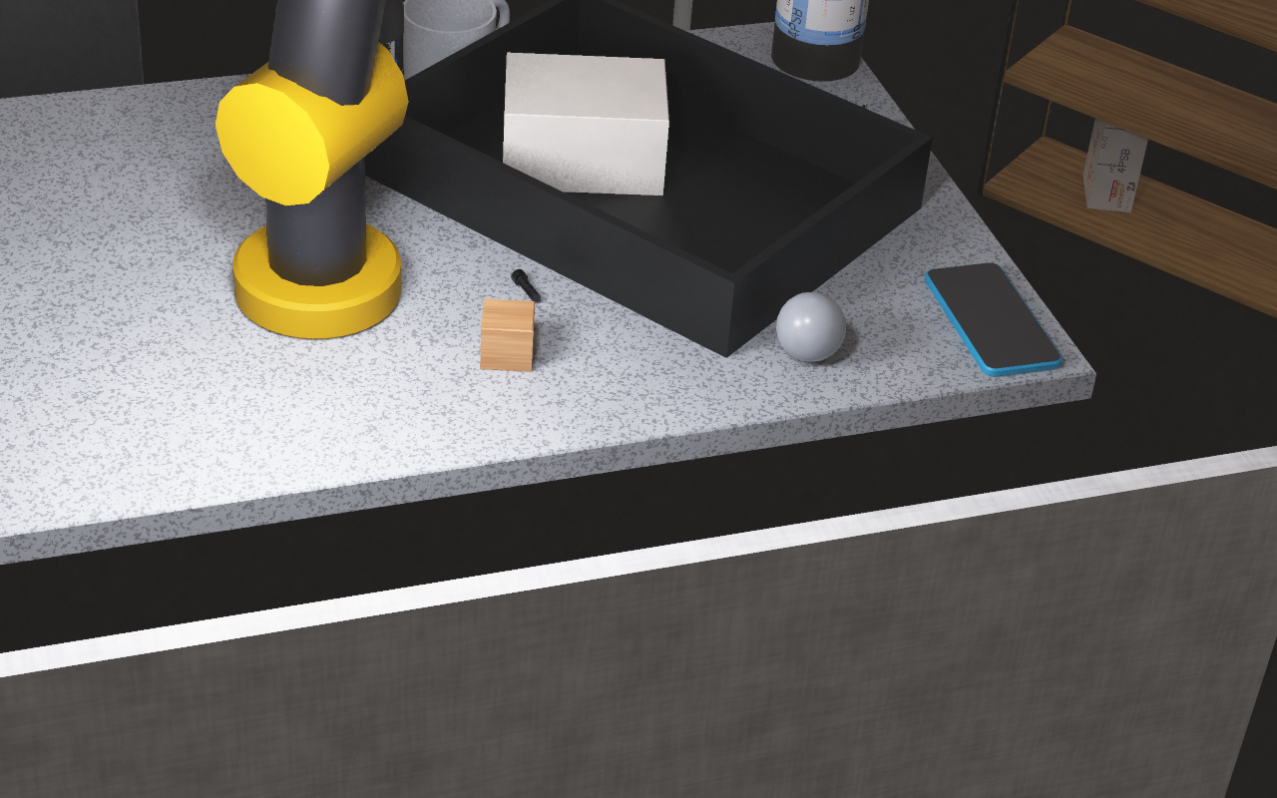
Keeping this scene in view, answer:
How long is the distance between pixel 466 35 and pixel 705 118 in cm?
23.7

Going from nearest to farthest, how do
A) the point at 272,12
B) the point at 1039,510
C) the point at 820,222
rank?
the point at 1039,510, the point at 820,222, the point at 272,12

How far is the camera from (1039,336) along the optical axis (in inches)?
75.68

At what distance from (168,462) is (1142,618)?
72.8cm

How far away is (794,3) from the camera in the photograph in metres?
2.207

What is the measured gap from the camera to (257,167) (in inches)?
70.59

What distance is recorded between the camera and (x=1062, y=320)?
128.53 inches

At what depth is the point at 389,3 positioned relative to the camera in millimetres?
2006

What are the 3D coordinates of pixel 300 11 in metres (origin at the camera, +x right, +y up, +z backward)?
(-0.250, 0.287, -1.709)

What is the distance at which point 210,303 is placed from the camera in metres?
1.899

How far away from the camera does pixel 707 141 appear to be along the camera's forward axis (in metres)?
2.141

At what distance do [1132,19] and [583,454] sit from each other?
2.469 m

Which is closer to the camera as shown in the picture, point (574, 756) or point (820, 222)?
point (574, 756)

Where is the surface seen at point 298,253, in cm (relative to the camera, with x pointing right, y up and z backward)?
(-27.2, 11.6, -184.9)

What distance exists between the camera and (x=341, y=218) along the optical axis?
6.026 ft

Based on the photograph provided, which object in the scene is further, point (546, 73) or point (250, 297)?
point (546, 73)

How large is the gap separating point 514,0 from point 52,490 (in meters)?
2.321
